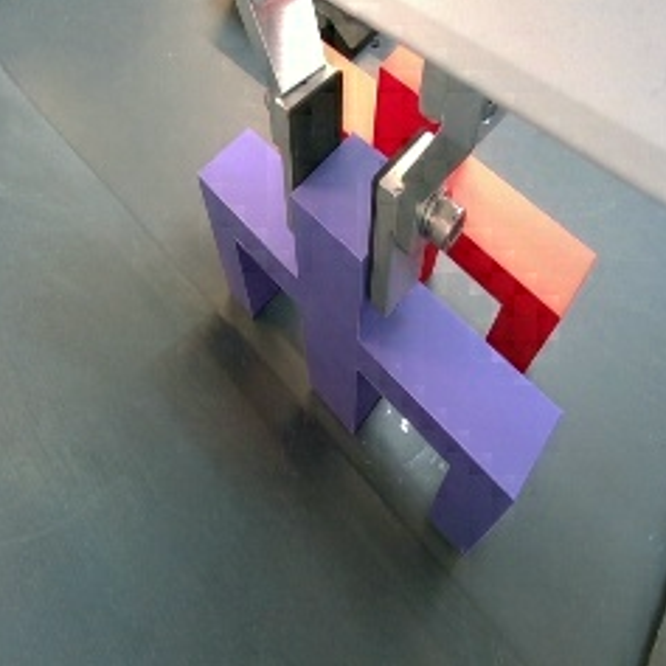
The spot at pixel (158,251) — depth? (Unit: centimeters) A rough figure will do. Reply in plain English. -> The spot at pixel (158,251) sits about 25 centimetres away.
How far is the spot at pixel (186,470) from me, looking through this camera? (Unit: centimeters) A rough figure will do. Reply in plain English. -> The depth is 20 centimetres.
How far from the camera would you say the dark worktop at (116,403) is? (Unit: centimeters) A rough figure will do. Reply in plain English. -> The dark worktop at (116,403) sits about 21 centimetres away.
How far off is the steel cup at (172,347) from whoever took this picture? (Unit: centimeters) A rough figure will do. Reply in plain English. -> I can't tell, because I don't see any steel cup.
